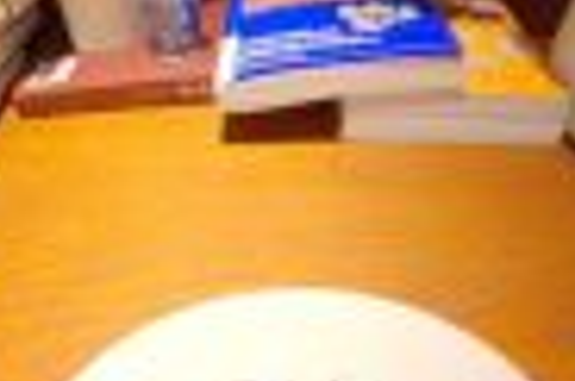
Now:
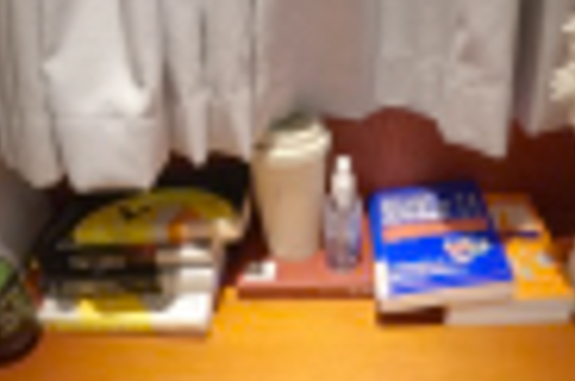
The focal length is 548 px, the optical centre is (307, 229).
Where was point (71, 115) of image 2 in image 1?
out of view
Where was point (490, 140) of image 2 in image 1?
out of view
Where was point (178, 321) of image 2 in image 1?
out of view
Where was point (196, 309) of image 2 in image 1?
out of view
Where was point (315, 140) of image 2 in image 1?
out of view
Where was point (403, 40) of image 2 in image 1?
out of view
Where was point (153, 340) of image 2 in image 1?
out of view
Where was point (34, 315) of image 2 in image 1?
out of view
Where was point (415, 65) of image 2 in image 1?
out of view
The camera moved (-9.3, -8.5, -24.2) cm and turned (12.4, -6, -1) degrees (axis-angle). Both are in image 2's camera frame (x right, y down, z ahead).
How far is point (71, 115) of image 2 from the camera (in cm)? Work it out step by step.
In image 1: out of view, so can't triangulate
Depth: about 45.4 cm
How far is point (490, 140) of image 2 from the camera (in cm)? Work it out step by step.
In image 1: out of view, so can't triangulate
Depth: about 50.8 cm
